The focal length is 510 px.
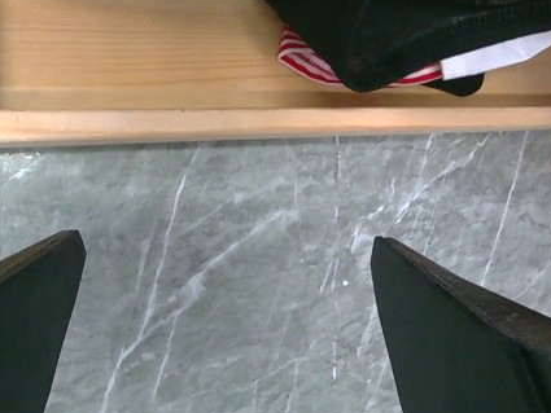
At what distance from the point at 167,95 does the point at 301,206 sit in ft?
0.417

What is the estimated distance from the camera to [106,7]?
0.306 metres

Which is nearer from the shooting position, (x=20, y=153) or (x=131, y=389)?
(x=20, y=153)

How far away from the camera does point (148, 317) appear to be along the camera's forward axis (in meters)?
0.333

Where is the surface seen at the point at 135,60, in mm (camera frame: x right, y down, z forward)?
(-89, -94, 316)

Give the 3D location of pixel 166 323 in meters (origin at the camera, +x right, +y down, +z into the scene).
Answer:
(-0.073, 0.078, 0.339)

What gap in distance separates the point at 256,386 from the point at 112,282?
131 mm

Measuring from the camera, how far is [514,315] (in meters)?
0.090

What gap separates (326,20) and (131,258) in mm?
189

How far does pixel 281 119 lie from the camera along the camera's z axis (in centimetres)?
30.9

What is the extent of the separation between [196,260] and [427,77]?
22.0 cm

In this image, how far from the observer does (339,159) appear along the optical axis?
0.393m

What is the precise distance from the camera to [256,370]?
1.213 ft

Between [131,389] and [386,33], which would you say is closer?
[386,33]

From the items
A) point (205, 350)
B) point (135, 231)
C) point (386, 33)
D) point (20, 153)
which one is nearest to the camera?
point (386, 33)

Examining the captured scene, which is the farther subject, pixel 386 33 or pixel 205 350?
pixel 205 350

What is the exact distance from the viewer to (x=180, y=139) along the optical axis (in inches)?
11.55

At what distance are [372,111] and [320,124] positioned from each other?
0.042 meters

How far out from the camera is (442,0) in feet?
0.754

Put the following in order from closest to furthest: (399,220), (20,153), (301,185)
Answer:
1. (20,153)
2. (301,185)
3. (399,220)

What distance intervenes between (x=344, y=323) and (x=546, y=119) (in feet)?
0.755

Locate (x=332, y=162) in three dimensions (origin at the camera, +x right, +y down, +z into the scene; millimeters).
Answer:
(43, -34, 390)

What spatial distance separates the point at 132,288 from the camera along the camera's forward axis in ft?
1.074
